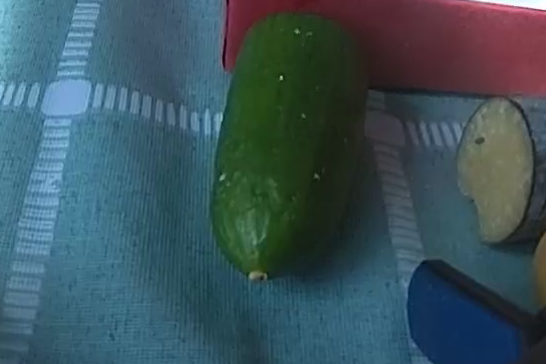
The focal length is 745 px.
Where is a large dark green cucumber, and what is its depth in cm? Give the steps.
Pixel: (290, 143)
Edges: (217, 134), (360, 162)
Span in pixels = sqrt((360 - 217)**2 + (162 - 134)**2) = 146 px
True span ~ 3.3 cm
Distance = focal length * true span / span in pixels = 745 * 3.3 / 146 = 16.8 cm
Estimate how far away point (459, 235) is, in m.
0.171
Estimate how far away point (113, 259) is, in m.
0.161
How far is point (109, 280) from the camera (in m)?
0.156
